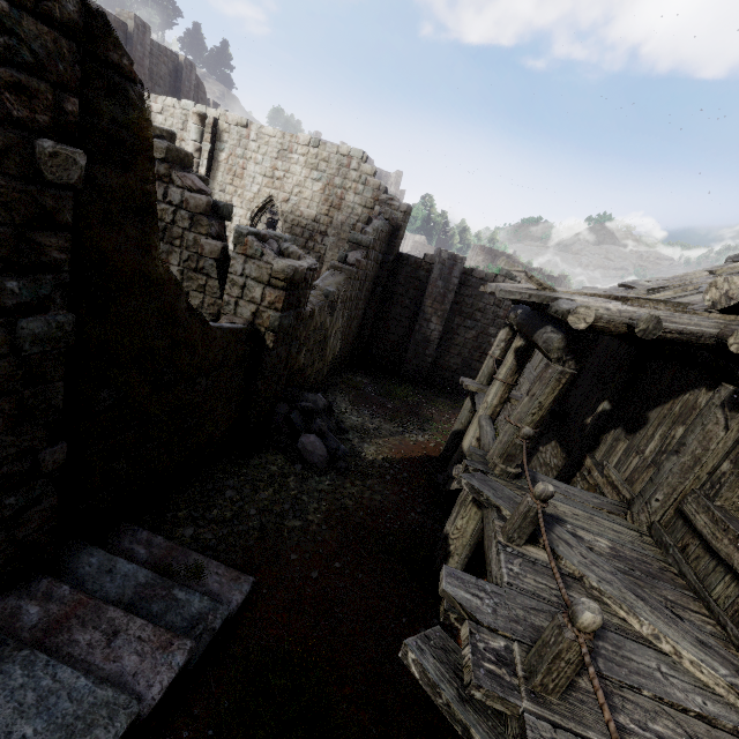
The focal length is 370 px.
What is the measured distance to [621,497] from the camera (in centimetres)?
590

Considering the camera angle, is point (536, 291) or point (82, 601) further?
point (536, 291)

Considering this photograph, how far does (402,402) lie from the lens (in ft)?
49.3

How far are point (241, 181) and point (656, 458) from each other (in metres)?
18.7

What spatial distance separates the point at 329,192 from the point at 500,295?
1325 centimetres

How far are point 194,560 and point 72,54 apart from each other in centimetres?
584

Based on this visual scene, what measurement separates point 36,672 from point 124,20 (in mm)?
31958

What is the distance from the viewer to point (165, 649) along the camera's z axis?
3.77 metres

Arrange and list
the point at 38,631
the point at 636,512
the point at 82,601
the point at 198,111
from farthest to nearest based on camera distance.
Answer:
the point at 198,111
the point at 636,512
the point at 82,601
the point at 38,631

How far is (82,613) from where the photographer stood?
3.88 meters

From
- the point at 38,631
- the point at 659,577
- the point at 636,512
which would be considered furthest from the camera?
the point at 636,512

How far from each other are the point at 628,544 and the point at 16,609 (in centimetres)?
701

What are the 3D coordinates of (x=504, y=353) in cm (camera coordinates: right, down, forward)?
(354, -41, 973)

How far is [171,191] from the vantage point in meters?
7.95

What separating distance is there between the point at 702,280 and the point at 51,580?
12091 mm

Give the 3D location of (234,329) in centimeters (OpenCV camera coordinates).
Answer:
(-249, -74, 685)

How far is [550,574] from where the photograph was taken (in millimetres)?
3822

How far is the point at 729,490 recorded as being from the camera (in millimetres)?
4391

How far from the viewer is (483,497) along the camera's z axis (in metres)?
4.83

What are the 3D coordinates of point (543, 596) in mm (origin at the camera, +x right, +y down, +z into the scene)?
(1654, 2160, 3518)

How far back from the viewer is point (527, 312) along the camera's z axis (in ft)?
24.8

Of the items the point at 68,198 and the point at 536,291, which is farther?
the point at 536,291

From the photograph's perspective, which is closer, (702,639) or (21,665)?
(21,665)
